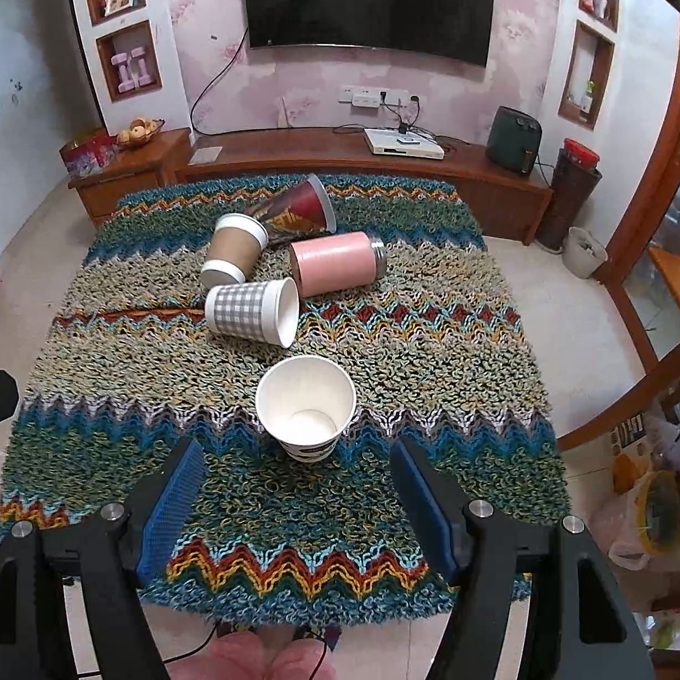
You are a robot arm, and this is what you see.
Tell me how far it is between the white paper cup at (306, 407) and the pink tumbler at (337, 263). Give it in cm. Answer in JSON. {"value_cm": 16.9}
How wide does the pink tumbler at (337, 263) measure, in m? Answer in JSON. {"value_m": 0.064}
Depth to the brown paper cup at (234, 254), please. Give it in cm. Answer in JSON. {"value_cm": 37.9}
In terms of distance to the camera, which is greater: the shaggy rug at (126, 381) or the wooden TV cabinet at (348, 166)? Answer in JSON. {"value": "wooden TV cabinet"}
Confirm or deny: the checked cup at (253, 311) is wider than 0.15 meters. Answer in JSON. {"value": false}
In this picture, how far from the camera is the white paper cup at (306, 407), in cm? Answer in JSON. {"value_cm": 28.5}
